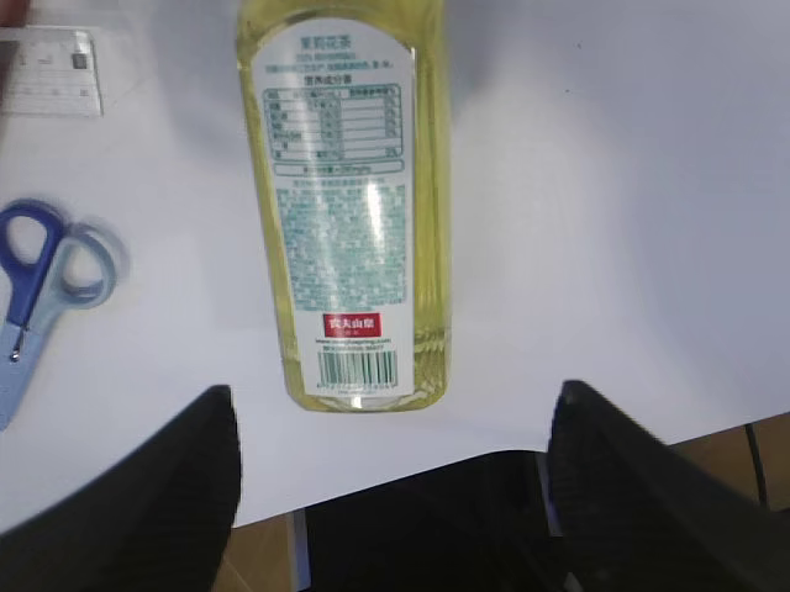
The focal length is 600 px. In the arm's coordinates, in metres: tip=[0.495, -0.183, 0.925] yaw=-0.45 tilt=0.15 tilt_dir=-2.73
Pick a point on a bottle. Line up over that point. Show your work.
Bottle: at (345, 196)
Where the gripper would land: (412, 236)
Offset right in the picture ≈ -0.020 m
Offset up in the picture ≈ 0.012 m
Picture right, in the arm's axes = (cos(yaw), sin(yaw)) = (cos(-0.45), sin(-0.45)) = (0.900, -0.435)
Picture up, in the arm's axes = (-sin(yaw), cos(yaw)) = (0.435, 0.900)
Move = offset right × picture right + offset up × picture up = -0.020 × (0.900, -0.435) + 0.012 × (0.435, 0.900) = (-0.013, 0.019) m
Target = tip + move = (0.495, -0.183) + (-0.013, 0.019) = (0.482, -0.164) m
Distance to move = √((-0.013)² + 0.019²) = 0.023 m
Lined up before moving (within 0.02 m)? 0.023 ≥ 0.02, so no
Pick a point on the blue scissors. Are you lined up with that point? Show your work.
Blue scissors: at (38, 270)
Where the gripper would land: (412, 236)
Offset right in the picture ≈ -0.159 m
Offset up in the picture ≈ -0.049 m
Picture right, in the arm's axes = (cos(yaw), sin(yaw)) = (cos(-0.45), sin(-0.45)) = (0.900, -0.435)
Picture up, in the arm's axes = (-sin(yaw), cos(yaw)) = (0.435, 0.900)
Move = offset right × picture right + offset up × picture up = -0.159 × (0.900, -0.435) + (-0.049) × (0.435, 0.900) = (-0.164, 0.025) m
Target = tip + move = (0.495, -0.183) + (-0.164, 0.025) = (0.331, -0.158) m
Distance to move = √((-0.164)² + 0.025²) = 0.166 m
Lined up (within 0.02 m)? 0.166 ≥ 0.02, so no
